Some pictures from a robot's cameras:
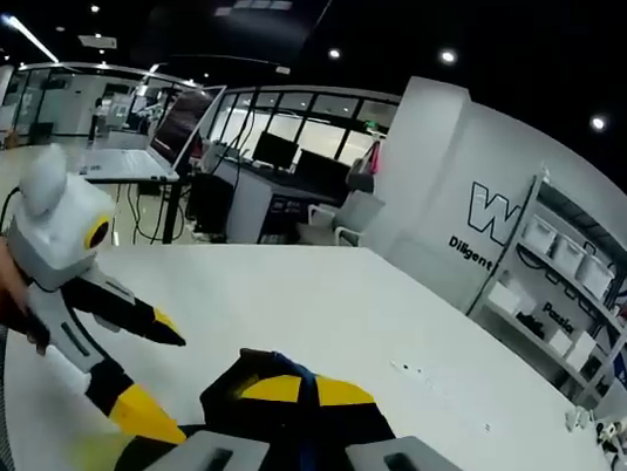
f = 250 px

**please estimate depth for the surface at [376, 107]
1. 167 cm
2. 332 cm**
2

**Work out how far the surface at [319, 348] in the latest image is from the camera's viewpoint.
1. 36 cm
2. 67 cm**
1

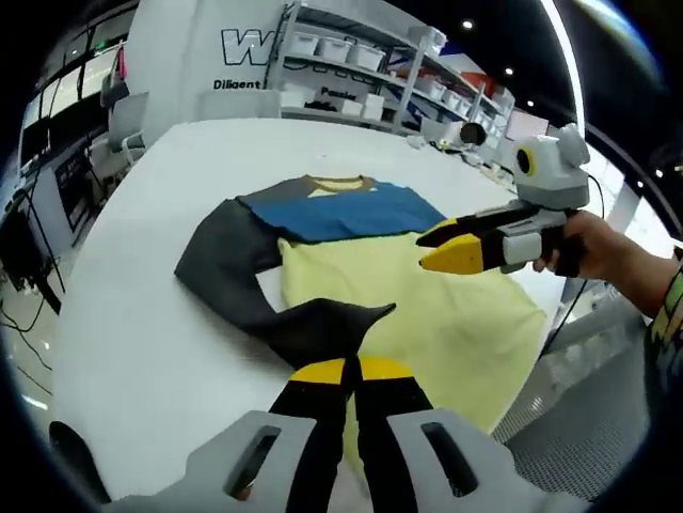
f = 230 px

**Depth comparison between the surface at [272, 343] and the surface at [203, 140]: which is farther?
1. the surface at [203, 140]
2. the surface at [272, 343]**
1

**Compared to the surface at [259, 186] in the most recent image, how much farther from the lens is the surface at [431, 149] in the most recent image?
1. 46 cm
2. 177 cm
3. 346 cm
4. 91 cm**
4

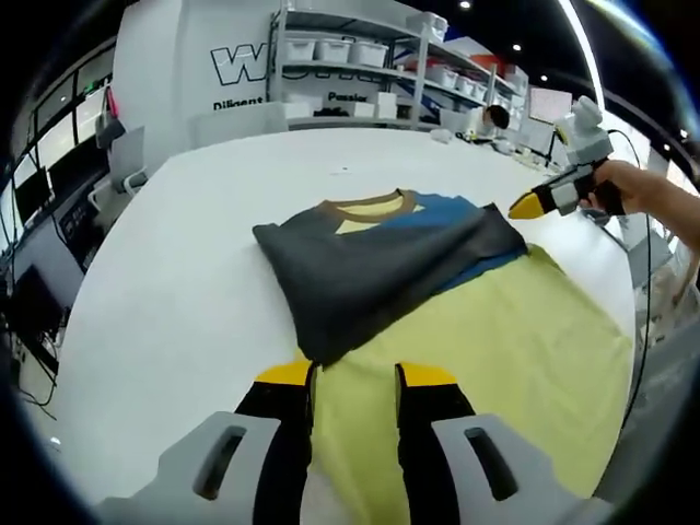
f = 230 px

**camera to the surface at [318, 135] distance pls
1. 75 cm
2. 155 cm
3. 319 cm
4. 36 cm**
1

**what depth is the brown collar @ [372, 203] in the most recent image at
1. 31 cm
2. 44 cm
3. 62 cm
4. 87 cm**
1

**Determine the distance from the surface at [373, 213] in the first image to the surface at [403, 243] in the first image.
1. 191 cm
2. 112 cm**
2

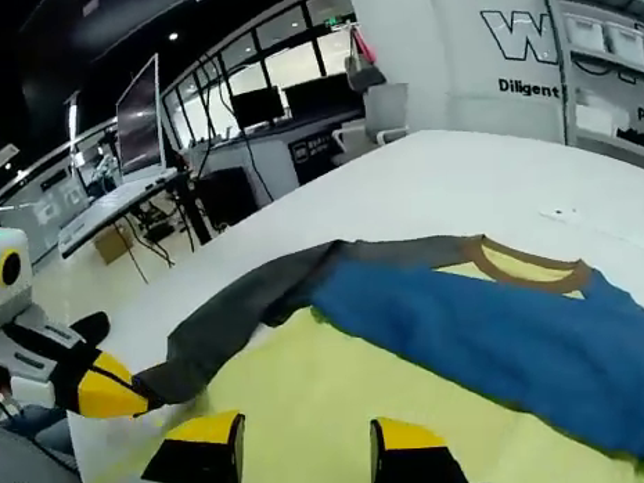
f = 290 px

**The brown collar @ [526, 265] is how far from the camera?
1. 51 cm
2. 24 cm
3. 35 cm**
2

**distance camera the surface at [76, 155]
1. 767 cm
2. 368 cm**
2

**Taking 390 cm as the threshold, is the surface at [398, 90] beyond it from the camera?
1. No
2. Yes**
1

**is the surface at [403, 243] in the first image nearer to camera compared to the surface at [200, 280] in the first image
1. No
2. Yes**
1

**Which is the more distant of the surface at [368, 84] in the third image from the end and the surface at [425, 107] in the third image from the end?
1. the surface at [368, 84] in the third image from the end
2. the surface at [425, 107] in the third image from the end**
2

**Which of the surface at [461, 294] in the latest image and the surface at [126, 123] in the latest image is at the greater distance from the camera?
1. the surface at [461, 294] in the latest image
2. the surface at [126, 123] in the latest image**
2

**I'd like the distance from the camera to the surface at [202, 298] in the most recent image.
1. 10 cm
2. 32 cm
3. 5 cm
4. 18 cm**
2

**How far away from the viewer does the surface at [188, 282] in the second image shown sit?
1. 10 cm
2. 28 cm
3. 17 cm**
3

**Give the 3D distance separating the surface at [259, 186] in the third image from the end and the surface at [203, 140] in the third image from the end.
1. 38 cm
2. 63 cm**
1

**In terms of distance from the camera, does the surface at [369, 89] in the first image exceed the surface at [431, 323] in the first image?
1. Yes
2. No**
1

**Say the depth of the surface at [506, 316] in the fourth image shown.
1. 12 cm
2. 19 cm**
2

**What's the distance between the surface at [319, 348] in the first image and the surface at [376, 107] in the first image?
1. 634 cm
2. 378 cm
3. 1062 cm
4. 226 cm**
2

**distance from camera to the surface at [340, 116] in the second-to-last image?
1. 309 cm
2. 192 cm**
2

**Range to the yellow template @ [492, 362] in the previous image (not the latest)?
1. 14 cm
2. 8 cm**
1

